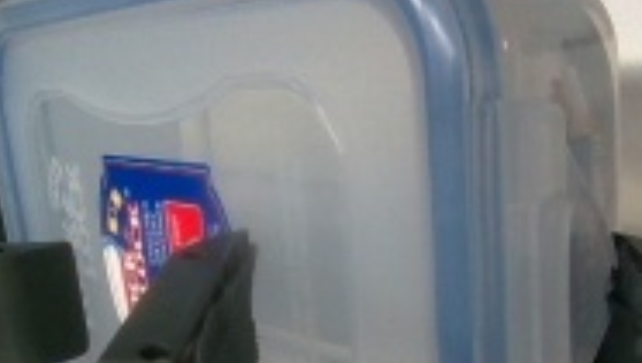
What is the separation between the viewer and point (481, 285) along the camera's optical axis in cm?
8.0

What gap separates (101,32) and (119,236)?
0.142ft

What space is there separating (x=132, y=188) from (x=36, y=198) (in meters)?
0.044

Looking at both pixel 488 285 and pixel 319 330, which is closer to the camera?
pixel 488 285

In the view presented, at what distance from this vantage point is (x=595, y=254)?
0.096 meters

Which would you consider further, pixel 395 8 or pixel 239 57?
pixel 239 57

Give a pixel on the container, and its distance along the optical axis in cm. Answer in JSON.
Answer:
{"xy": [312, 191], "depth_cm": 9.5}

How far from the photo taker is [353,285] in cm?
9.2

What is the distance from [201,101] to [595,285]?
0.063 meters

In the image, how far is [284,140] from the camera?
9.7 cm

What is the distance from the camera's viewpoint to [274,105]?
0.098 meters

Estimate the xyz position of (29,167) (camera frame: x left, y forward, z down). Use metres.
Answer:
(0.069, 0.182, -0.003)

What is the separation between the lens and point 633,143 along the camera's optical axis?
0.611 feet

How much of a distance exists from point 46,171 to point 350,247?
4.30 inches

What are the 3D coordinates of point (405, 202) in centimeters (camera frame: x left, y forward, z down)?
(-1.0, 8.4, 0.2)

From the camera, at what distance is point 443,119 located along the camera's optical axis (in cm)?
7.8

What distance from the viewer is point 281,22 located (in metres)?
0.094

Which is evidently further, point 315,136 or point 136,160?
point 136,160
